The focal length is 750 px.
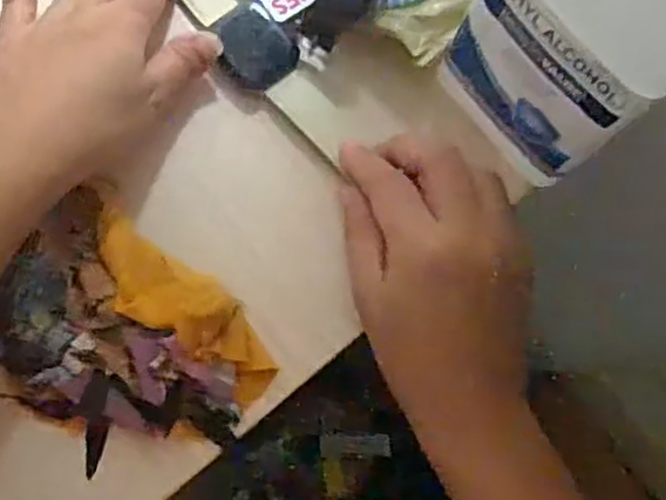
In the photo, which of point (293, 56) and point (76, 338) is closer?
point (76, 338)

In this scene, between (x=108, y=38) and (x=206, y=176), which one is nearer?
(x=108, y=38)

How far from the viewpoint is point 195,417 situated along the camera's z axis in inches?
13.11

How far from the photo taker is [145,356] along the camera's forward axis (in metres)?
0.321

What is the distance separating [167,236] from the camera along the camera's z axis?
35.1 cm

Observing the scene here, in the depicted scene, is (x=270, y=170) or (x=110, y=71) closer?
(x=110, y=71)

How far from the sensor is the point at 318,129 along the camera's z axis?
0.370m

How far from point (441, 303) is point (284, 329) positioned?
0.079 metres

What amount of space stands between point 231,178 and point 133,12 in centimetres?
9.0

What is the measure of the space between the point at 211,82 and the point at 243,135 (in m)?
0.031

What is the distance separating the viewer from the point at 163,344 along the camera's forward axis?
32.1 cm

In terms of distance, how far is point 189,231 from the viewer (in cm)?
35.3

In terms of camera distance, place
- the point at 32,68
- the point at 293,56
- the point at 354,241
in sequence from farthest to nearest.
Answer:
the point at 293,56
the point at 354,241
the point at 32,68

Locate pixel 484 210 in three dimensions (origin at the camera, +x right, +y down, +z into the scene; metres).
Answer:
(0.064, -0.017, 0.322)

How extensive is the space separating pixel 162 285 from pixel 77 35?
115 mm

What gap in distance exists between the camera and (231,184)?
362 millimetres

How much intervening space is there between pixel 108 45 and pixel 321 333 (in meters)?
0.161

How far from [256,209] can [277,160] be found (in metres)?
0.027

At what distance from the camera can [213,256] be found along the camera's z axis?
0.353 metres

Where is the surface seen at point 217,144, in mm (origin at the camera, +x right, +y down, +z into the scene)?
(-57, -52, 365)

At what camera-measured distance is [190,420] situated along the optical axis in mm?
333

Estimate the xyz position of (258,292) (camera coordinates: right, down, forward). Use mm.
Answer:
(-36, 20, 353)

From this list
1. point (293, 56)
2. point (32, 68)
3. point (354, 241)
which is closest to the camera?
point (32, 68)
